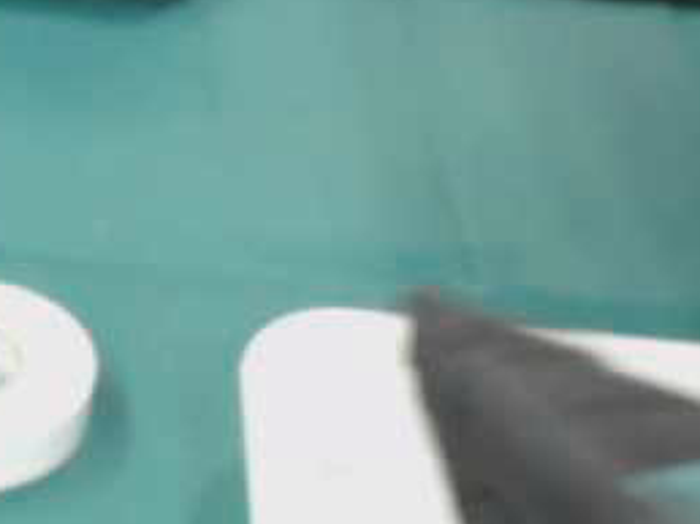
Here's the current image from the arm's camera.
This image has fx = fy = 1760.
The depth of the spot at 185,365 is 565mm.
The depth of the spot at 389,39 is 784mm.
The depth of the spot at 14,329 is 533mm.
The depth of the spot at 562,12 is 840mm.
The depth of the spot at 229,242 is 628mm.
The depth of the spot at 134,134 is 675mm.
